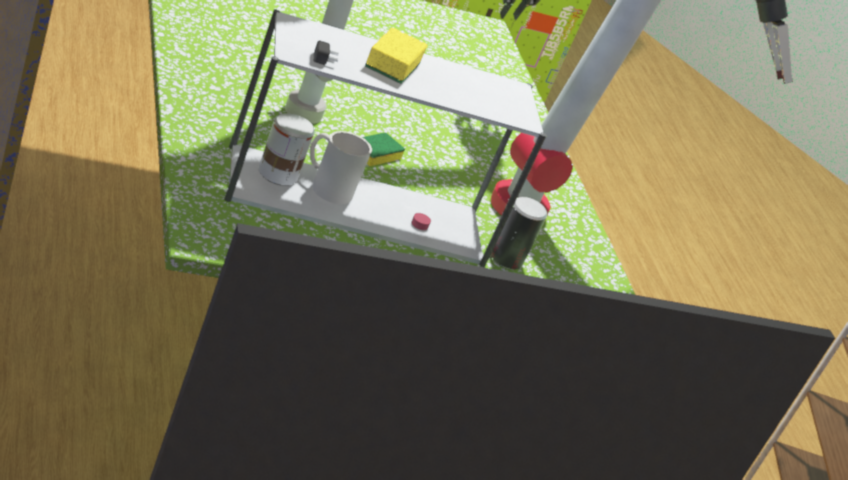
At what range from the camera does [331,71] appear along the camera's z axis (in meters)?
2.29

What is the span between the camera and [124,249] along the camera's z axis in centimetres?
330.4

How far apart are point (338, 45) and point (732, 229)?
243.1 centimetres

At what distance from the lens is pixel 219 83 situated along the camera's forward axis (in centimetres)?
272.0

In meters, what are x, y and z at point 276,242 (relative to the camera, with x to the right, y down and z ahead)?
(-0.187, 0.003, 1.777)

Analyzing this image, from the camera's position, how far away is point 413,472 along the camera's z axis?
207.9 cm

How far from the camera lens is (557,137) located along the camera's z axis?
260.5 centimetres

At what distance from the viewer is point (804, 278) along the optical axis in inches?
173.24

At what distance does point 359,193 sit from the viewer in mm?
2555

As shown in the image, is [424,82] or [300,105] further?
[300,105]

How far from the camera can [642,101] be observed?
5077mm

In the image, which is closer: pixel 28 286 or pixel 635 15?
pixel 635 15

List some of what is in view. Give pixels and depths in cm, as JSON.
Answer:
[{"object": "cap", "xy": [421, 221], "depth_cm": 252.2}]

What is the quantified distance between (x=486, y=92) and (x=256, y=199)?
1.441 feet

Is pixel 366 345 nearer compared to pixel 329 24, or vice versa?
pixel 366 345

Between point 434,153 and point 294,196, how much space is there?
0.42 meters

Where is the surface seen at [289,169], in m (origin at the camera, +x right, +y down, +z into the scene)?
(-0.237, -0.124, 2.462)

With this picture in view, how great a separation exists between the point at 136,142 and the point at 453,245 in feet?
4.75
